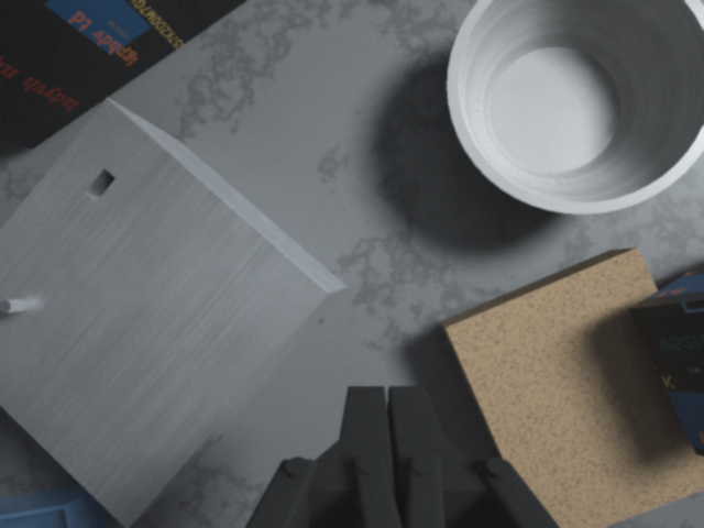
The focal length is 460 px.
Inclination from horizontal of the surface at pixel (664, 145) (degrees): 62°
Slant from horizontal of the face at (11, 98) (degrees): 90°
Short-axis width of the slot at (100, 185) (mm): 6 mm
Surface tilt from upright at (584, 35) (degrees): 40°
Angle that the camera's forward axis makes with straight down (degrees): 5°
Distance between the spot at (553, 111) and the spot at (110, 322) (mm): 207 mm
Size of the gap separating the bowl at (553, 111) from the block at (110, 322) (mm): 74 mm
